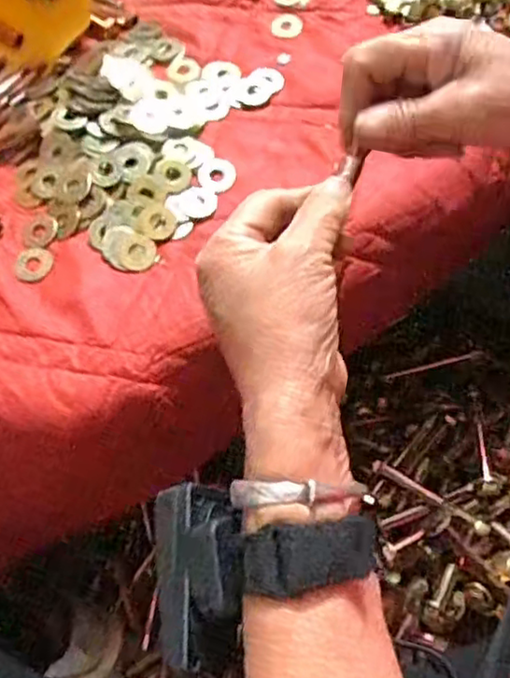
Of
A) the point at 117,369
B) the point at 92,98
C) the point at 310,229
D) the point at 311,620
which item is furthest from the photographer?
the point at 92,98

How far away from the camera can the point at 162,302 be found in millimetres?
399

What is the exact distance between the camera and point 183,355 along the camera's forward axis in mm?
389

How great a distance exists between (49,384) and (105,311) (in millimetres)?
53

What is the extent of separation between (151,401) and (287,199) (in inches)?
5.76

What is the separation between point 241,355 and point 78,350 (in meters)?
0.149

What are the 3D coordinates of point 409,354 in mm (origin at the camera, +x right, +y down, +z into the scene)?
(148, 15, 626)

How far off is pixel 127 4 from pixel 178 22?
0.053 metres

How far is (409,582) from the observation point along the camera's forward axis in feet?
1.783

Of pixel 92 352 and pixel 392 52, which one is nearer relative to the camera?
pixel 392 52

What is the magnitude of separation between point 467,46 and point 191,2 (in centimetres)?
29.5

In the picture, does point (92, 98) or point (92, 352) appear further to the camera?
point (92, 98)

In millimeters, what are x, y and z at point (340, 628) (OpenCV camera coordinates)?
(30, 102, 239)

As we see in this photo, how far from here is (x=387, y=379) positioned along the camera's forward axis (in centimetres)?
63.0

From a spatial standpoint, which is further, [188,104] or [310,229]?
[188,104]

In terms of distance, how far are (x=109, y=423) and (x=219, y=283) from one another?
13.8 centimetres

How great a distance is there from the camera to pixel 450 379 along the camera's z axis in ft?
2.021

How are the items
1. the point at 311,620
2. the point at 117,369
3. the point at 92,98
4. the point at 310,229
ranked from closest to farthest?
the point at 311,620
the point at 310,229
the point at 117,369
the point at 92,98

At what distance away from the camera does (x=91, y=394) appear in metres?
0.380

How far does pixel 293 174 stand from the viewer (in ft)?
1.429

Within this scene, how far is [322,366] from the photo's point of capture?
0.269 meters

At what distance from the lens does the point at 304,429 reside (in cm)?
25.8

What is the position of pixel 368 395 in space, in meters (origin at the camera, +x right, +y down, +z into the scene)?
(0.108, 0.054, 0.627)
